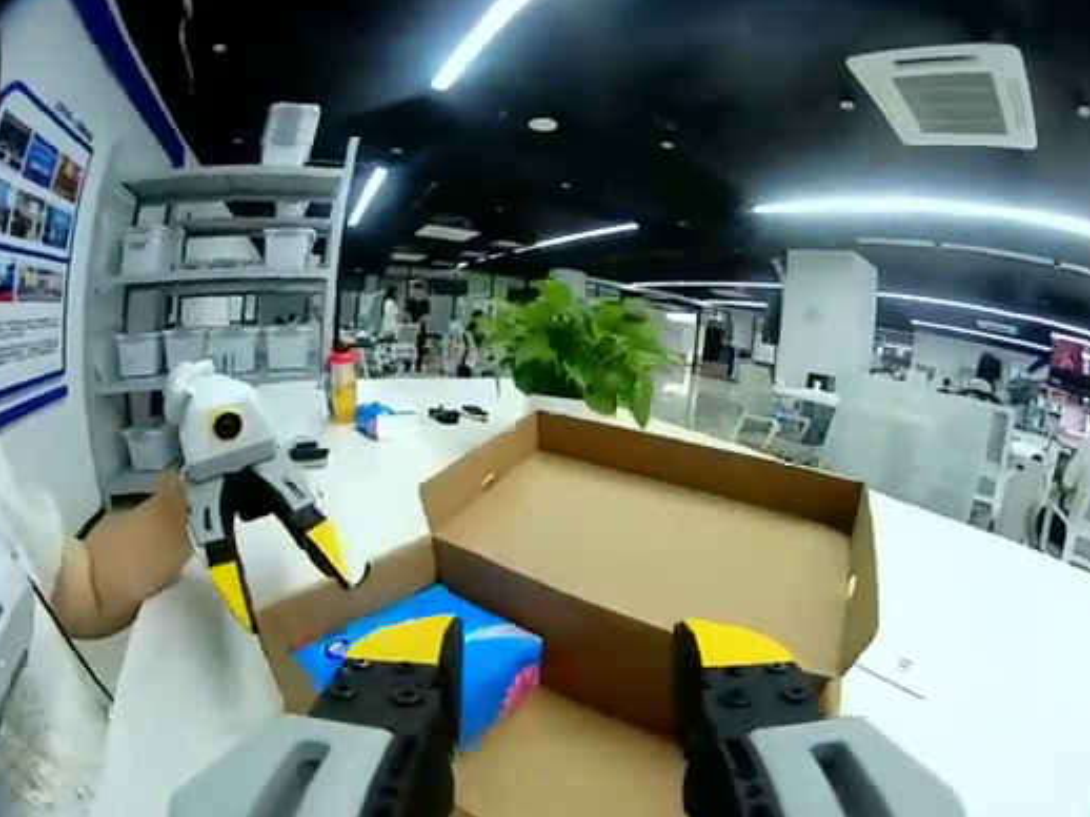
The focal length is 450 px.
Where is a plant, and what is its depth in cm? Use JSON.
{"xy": [569, 346], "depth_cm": 73.4}
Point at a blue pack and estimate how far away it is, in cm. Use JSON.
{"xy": [503, 655], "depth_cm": 24.7}
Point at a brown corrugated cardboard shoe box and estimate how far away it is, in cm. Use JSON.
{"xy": [592, 531], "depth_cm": 31.3}
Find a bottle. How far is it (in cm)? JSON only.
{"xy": [339, 361], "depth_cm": 93.9}
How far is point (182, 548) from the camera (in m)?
0.316
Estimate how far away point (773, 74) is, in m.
1.630
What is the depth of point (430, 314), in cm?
528.7
